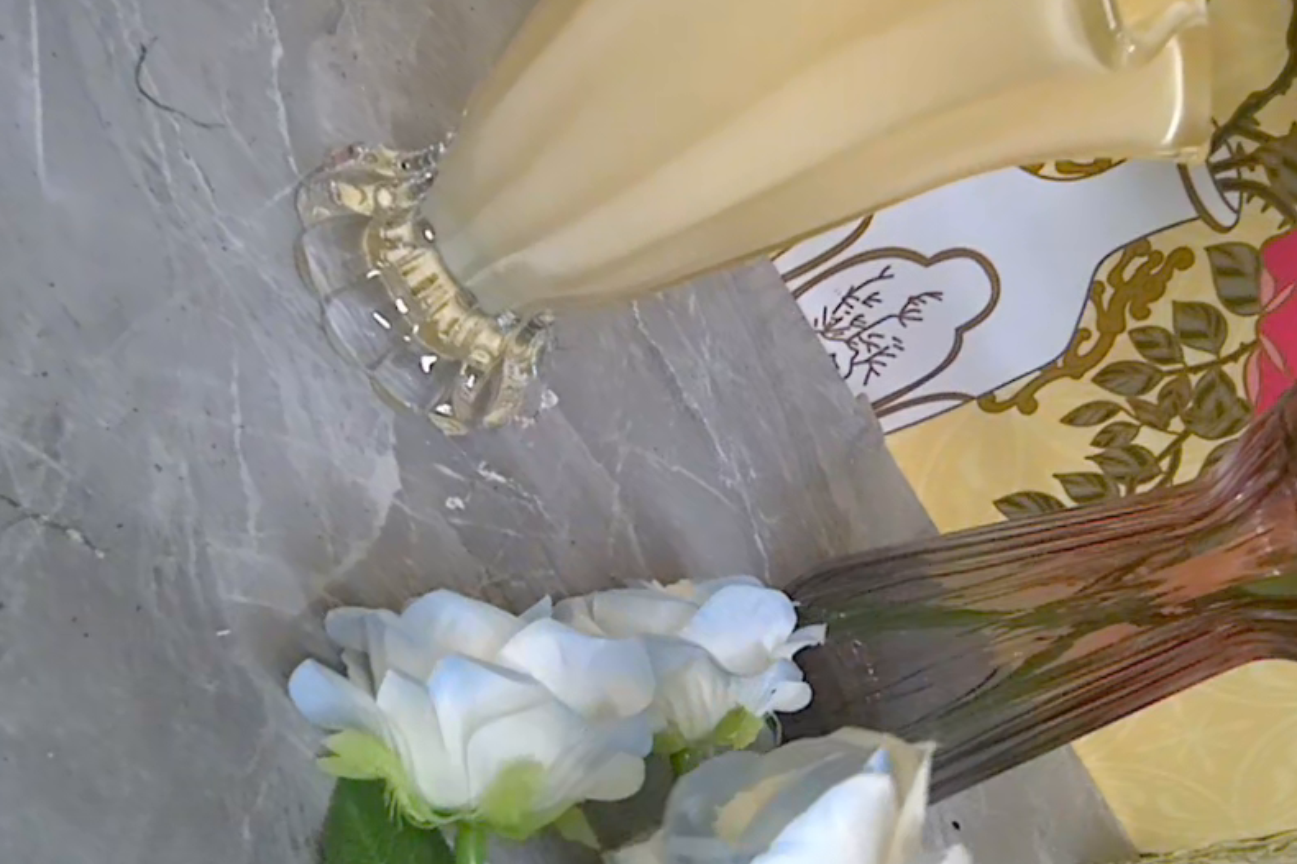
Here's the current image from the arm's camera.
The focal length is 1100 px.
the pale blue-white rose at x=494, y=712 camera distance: 26.0 cm
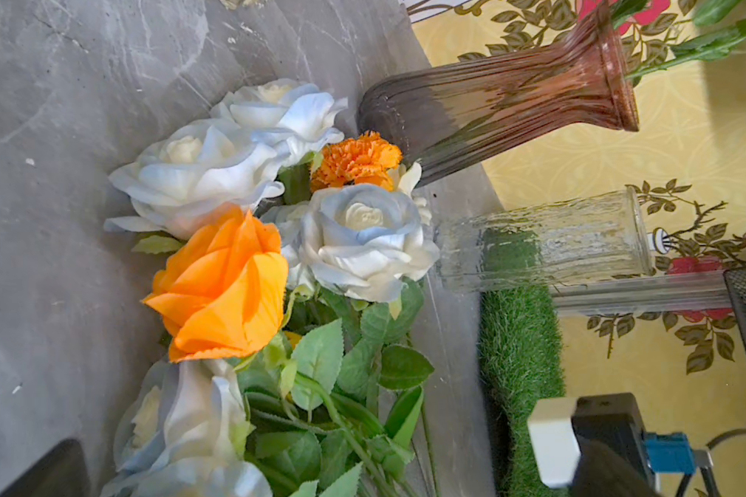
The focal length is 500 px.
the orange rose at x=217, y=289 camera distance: 20.2 cm
